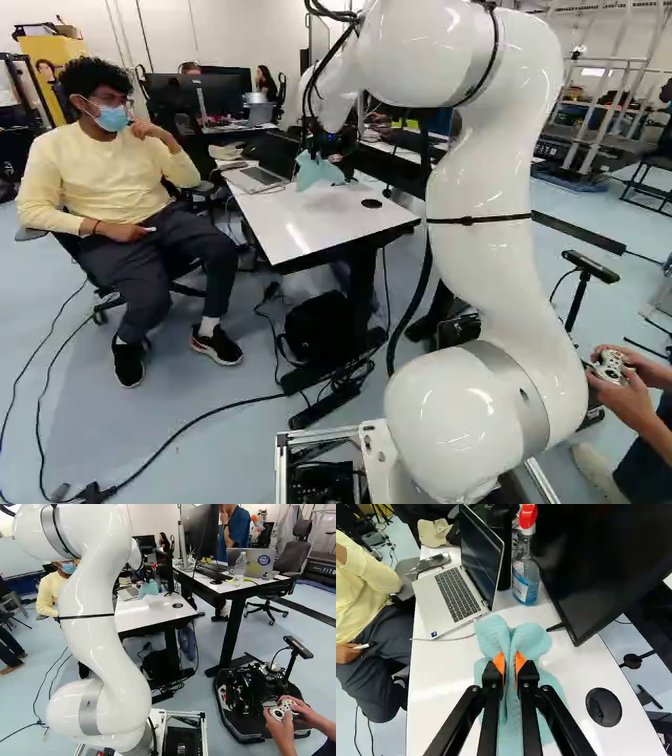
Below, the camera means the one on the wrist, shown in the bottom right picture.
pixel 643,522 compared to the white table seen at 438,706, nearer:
Pixel 643,522
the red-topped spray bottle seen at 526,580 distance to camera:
14.6 inches
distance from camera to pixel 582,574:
10.2 inches
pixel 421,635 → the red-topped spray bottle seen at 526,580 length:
15.5 inches
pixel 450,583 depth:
20.3 inches
